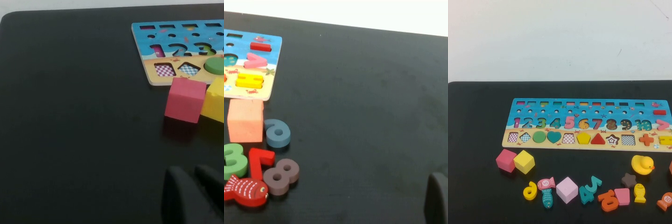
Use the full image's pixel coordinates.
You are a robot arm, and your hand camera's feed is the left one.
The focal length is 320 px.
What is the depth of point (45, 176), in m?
0.335
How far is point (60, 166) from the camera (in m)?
0.345
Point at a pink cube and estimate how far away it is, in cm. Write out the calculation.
Location: (184, 99)
Endpoints: (180, 119), (190, 79)
Size in pixels = sqrt((190 - 180)**2 + (119 - 79)**2) = 41 px
True size ~ 5.1 cm
Depth = focal length * true size / size in pixels = 320 * 5.1 / 41 = 39.8 cm
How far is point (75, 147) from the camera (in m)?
0.367
